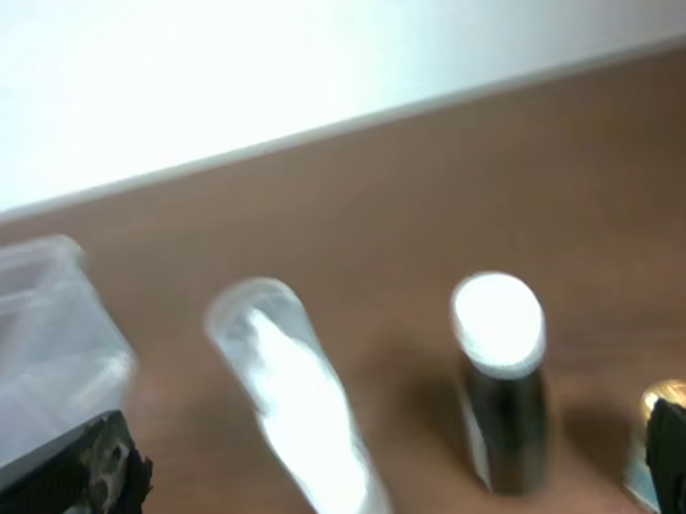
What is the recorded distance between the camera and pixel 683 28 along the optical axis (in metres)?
0.562

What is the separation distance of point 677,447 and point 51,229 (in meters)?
0.645

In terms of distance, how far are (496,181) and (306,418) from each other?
332 mm

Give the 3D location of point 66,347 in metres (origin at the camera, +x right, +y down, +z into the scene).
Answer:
(-0.165, 0.054, 0.305)

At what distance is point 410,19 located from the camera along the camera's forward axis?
21.29 inches

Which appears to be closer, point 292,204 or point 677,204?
point 677,204

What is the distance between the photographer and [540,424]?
8.00 inches

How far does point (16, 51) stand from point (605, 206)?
0.600 m

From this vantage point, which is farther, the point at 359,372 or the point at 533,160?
the point at 533,160

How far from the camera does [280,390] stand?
0.542 ft

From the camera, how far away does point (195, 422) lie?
1.043ft

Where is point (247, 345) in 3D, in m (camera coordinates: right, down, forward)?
(-0.030, 0.029, 0.162)

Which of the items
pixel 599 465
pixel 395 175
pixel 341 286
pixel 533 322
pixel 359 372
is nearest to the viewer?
pixel 533 322

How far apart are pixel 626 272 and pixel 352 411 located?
202 millimetres

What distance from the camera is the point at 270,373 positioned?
16.4 cm

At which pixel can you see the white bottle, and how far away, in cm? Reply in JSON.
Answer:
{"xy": [306, 404], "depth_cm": 16.8}

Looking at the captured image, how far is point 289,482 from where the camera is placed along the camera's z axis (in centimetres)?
27.0

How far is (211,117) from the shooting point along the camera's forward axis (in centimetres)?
59.7
